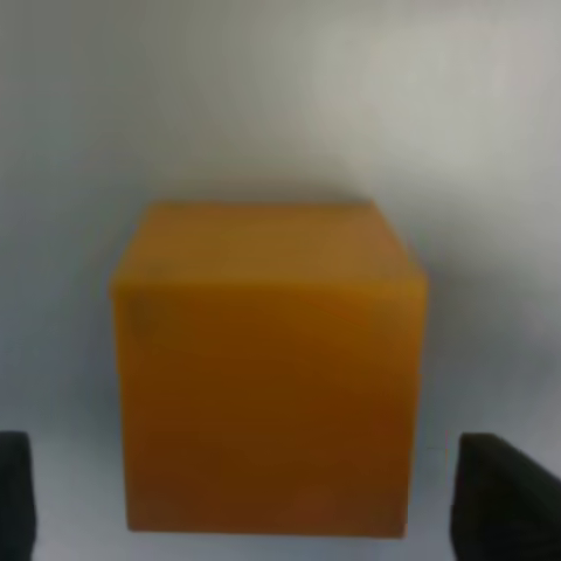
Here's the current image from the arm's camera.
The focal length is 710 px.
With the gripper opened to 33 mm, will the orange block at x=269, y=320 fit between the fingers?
no

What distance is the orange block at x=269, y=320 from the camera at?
roughly 4.0 in

